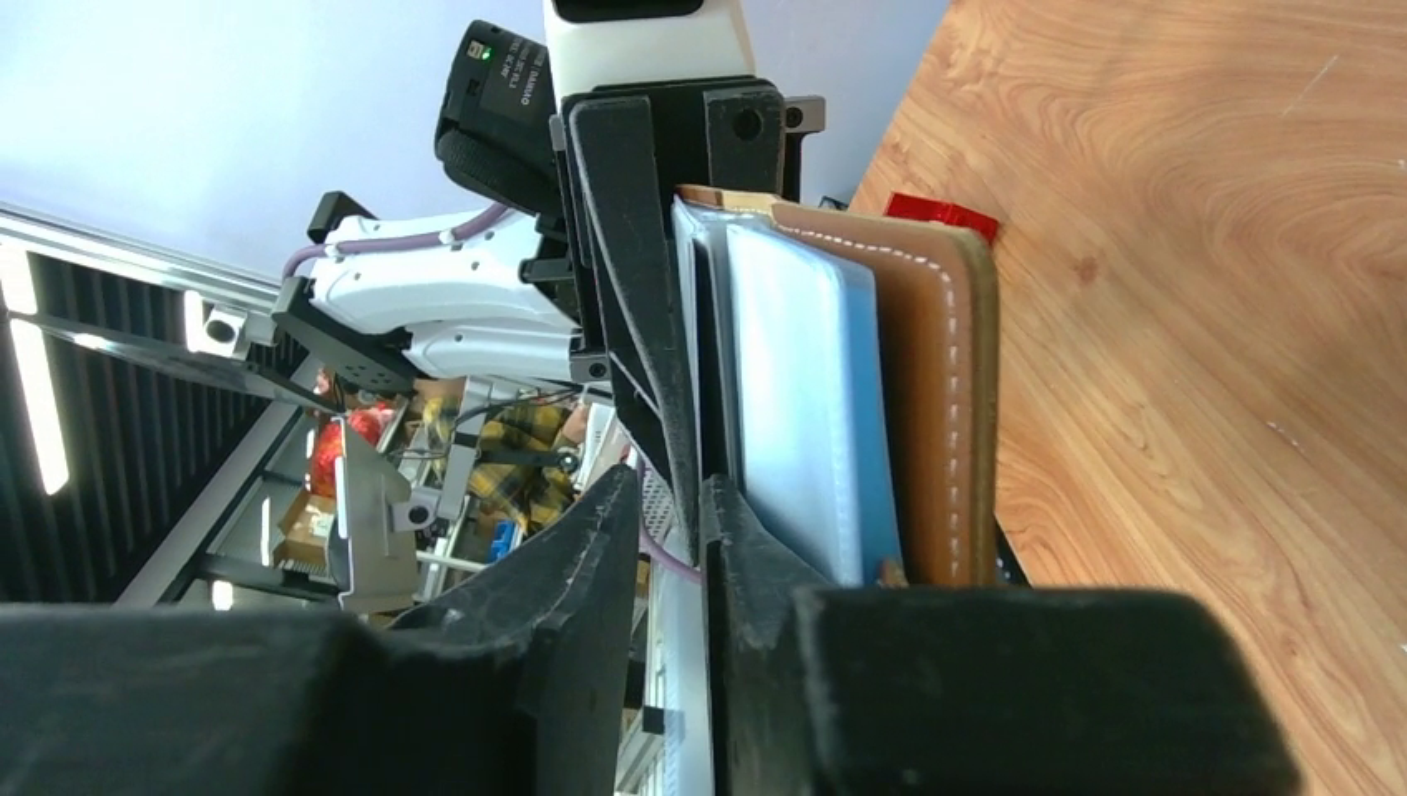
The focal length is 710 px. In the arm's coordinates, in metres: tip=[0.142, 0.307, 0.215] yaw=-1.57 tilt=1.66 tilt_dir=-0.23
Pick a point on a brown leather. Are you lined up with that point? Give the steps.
Brown leather: pixel (925, 257)
Where the gripper would land if lowered straight down: (1372, 680)
Gap right in the picture: about 0.072 m, after correcting for the viewing angle (in raw pixels, the point is left of the landing spot)
Gap up in the picture: about -0.029 m, after correcting for the viewing angle (in raw pixels, the point is above the landing spot)
Picture right, in the arm's axes = (cos(yaw), sin(yaw)) = (cos(-1.57), sin(-1.57)) = (0.001, -1.000)
Picture up, in the arm's axes = (-sin(yaw), cos(yaw)) = (1.000, 0.001)
Move = gap right * picture right + gap up * picture up = 0.072 * (0.001, -1.000) + (-0.029) * (1.000, 0.001) = (-0.029, -0.072) m
Target = tip + move = (0.142, 0.307) + (-0.029, -0.072) = (0.113, 0.235) m
Distance to move = sqrt((-0.029)^2 + (-0.072)^2) = 0.078 m
Lined up (within 0.02 m)? 0.078 >= 0.02, so no
